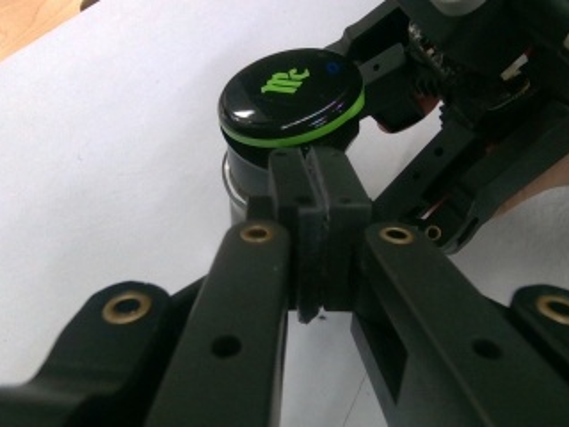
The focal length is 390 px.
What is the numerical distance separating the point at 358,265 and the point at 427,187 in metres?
0.06

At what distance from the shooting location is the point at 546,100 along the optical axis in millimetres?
108

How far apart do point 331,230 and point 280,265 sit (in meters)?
0.02

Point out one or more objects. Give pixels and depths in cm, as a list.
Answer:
- jar lid (294, 95): 11.0 cm

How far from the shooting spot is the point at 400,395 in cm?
6.6

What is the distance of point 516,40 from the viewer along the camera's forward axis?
0.309ft

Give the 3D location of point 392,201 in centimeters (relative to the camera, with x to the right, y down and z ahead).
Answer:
(3.6, -0.4, 13.0)

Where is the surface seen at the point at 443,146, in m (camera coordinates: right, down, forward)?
(0.051, -0.021, 0.123)

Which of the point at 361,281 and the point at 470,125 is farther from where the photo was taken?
the point at 470,125

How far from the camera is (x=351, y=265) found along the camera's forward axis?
0.283 ft

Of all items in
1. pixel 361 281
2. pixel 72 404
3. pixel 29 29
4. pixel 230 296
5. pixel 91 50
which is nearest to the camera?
pixel 72 404

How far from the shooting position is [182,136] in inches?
9.42

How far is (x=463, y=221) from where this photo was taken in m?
0.12

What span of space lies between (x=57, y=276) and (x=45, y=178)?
0.06 metres

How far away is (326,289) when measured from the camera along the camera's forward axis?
8.9 centimetres

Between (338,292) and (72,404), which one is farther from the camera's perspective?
(338,292)

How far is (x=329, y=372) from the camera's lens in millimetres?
176

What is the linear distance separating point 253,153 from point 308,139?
0.052 ft
